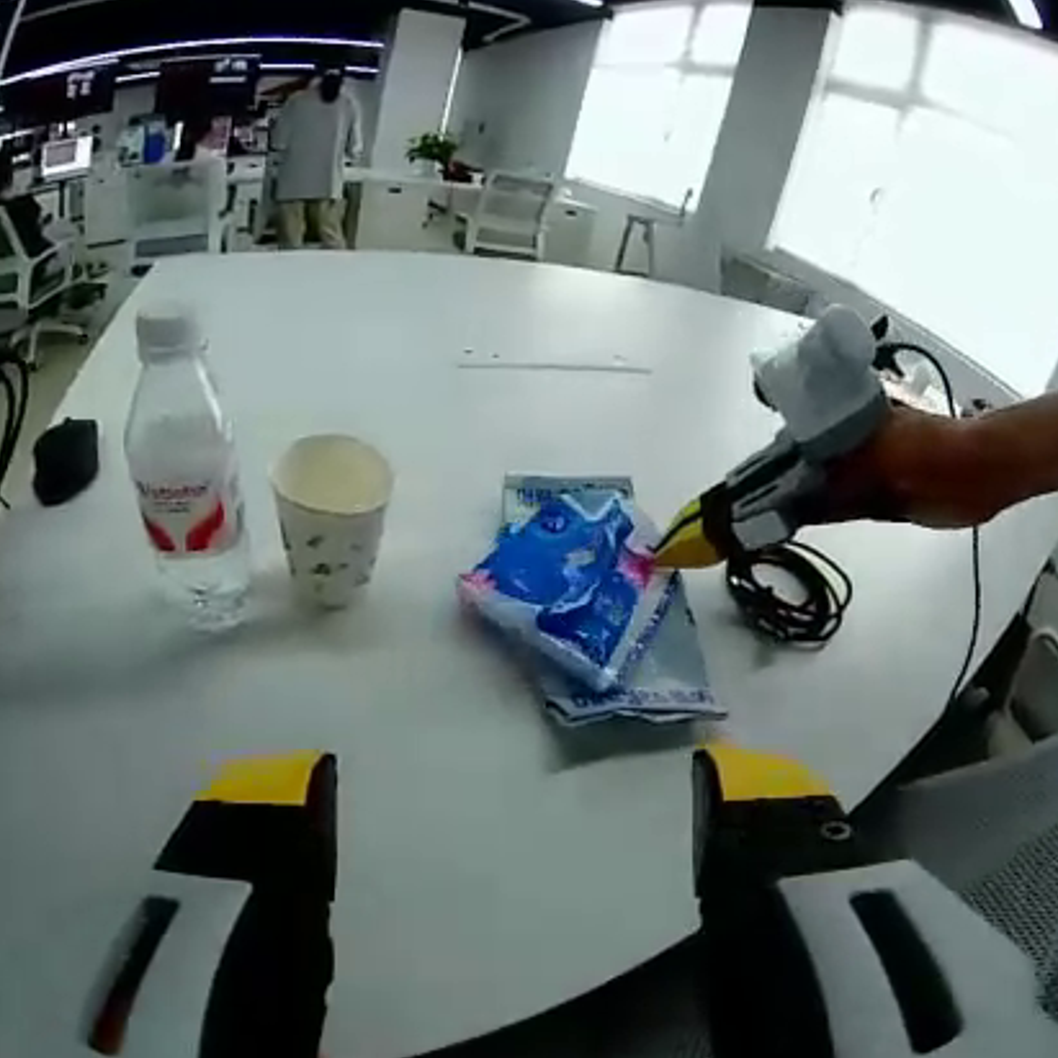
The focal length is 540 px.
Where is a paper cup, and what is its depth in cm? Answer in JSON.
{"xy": [330, 482], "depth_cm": 30.1}
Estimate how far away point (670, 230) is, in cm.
162.9
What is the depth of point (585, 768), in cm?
25.7
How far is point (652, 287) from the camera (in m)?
1.252
